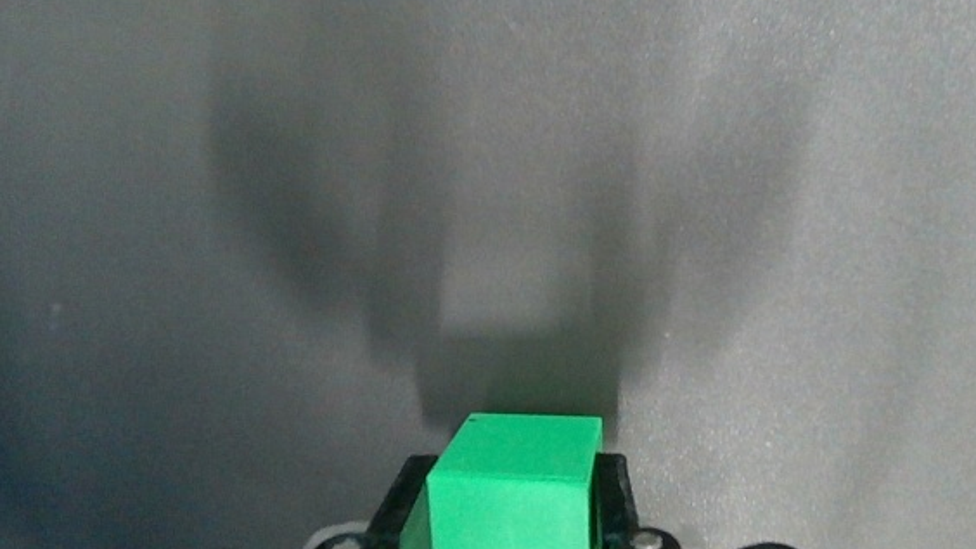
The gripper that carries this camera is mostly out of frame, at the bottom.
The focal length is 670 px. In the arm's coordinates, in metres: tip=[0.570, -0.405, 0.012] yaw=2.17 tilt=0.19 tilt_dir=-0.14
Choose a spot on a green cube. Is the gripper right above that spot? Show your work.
Green cube: at (516, 520)
Where the gripper would land: (517, 522)
Offset right in the image ≈ 0.005 m
Offset up in the image ≈ 0.018 m
Image right, in the arm's axes = (cos(yaw), sin(yaw)) = (cos(2.17), sin(2.17)) = (-0.564, 0.826)
Image up, in the arm's axes = (-sin(yaw), cos(yaw)) = (-0.826, -0.564)
Move = offset right × image right + offset up × image up = 0.005 × (-0.564, 0.826) + 0.018 × (-0.826, -0.564) = (-0.018, -0.006) m
New position = tip + move = (0.570, -0.405) + (-0.018, -0.006) = (0.552, -0.411) m
Length of the move = √((-0.018)² + (-0.006)²) = 0.019 m
Lined up (within 0.02 m)? 0.019 < 0.02, so yes
